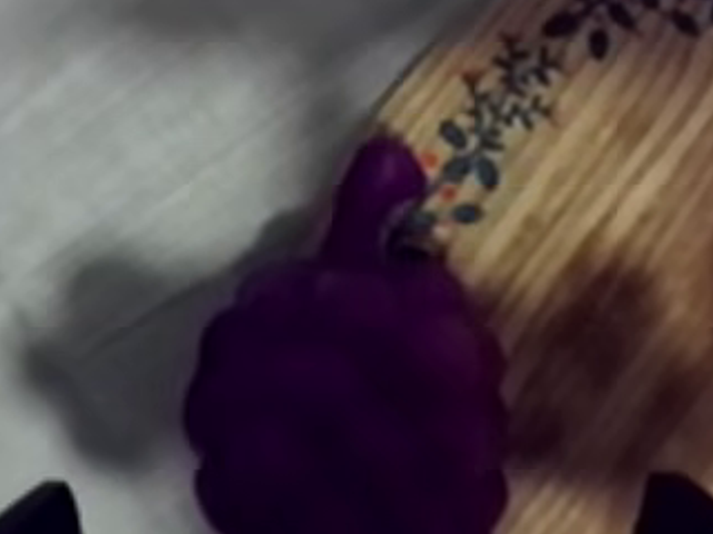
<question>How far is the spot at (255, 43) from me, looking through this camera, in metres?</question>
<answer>0.205 metres</answer>
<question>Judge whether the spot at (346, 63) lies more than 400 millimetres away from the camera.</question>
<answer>no</answer>
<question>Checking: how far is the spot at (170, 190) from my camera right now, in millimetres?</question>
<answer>208 millimetres</answer>
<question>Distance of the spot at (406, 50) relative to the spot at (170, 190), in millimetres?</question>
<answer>66 millimetres</answer>
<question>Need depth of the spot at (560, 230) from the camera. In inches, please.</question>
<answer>7.7 inches</answer>
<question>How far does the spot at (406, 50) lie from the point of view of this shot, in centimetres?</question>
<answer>20.2 centimetres</answer>
